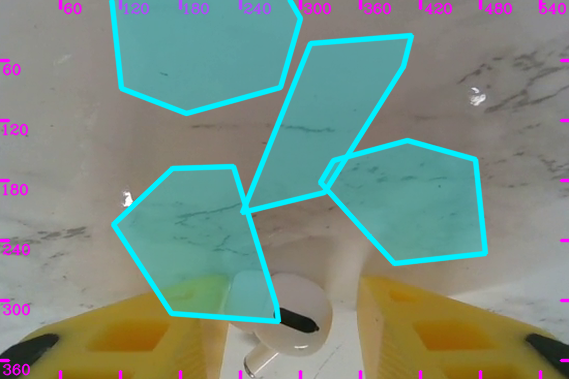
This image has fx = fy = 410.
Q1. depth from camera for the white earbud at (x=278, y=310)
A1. 86 millimeters.

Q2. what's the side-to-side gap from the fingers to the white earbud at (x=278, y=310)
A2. Left: 3 millimeters.

